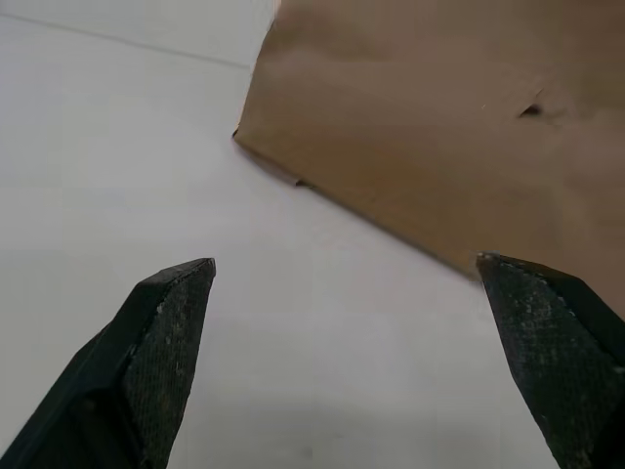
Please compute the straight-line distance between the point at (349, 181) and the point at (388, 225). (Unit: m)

0.029

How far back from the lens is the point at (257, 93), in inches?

7.6

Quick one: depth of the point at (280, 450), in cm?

10.3

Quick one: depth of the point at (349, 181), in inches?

7.4

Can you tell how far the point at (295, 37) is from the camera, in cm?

17.8

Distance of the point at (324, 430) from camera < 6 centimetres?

No

